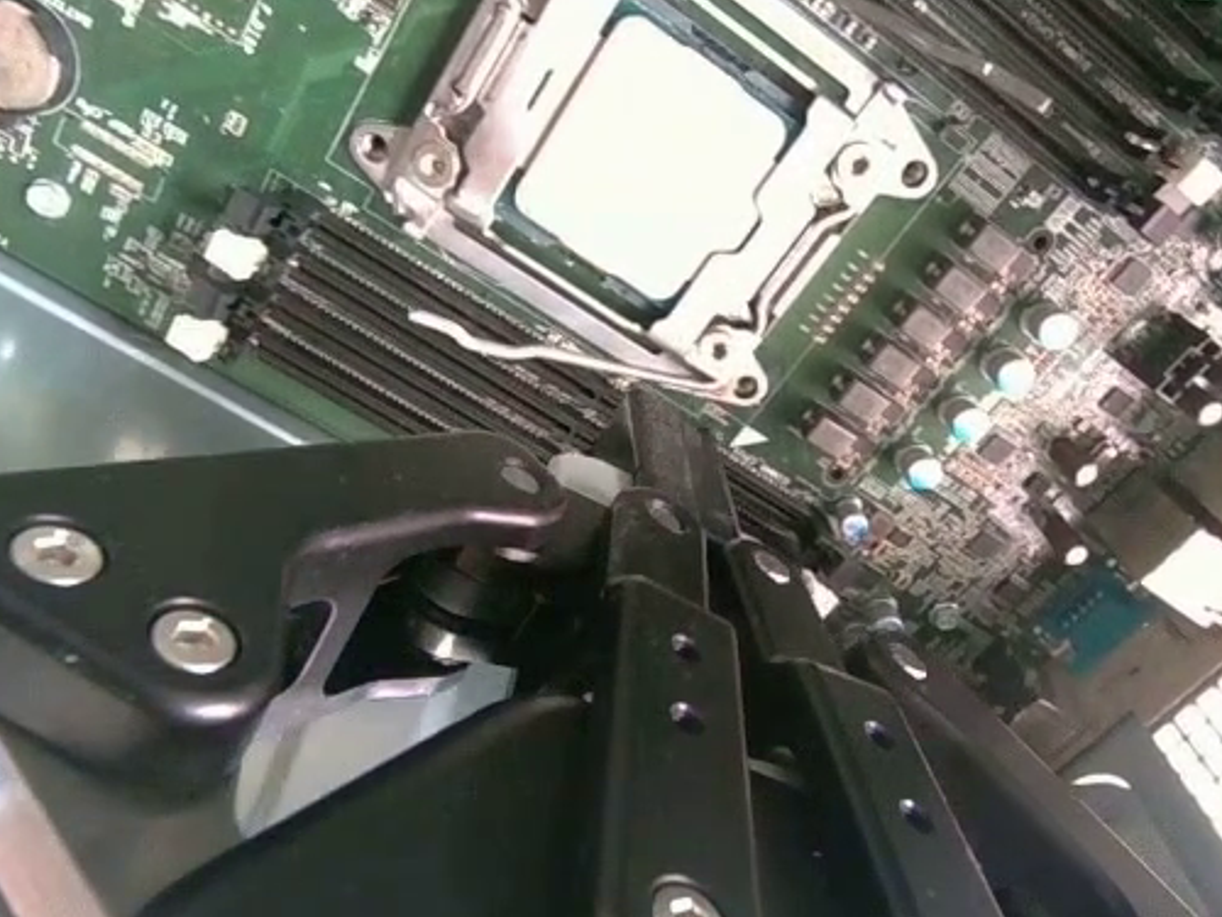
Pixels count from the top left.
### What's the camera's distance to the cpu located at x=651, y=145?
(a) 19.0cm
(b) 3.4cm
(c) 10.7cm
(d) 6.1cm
a

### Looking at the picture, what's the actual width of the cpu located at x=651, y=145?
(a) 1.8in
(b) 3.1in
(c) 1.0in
a

